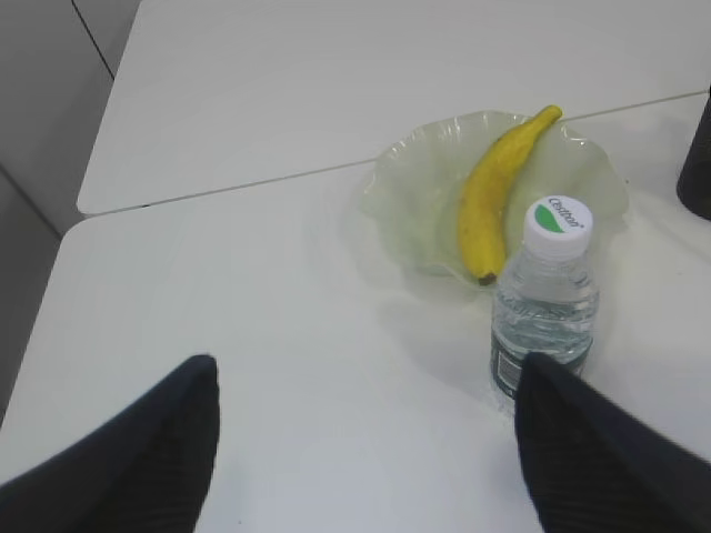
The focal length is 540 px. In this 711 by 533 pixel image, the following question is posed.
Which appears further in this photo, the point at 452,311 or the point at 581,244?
the point at 452,311

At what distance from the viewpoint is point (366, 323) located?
0.46 m

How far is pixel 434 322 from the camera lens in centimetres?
45.2

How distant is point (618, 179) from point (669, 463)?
0.42 meters

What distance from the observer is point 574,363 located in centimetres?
33.2

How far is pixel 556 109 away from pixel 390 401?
0.30 m

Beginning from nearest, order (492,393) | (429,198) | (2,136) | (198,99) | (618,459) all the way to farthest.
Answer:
1. (618,459)
2. (492,393)
3. (429,198)
4. (198,99)
5. (2,136)

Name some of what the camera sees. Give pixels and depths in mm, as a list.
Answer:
- bottle [548,300]: 301 mm

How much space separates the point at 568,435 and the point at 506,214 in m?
0.43

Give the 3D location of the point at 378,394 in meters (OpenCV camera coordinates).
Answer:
(0.016, 0.111, 0.417)

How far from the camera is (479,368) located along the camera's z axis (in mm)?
418

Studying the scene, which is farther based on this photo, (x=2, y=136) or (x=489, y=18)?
(x=2, y=136)

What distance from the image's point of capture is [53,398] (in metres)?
0.46

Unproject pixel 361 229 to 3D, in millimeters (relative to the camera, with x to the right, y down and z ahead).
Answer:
(5, -20, 538)

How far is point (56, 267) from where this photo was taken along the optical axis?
567 mm

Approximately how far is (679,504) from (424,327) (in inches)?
15.25

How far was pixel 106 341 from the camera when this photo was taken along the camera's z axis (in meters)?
0.49

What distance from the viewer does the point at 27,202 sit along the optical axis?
132.3cm
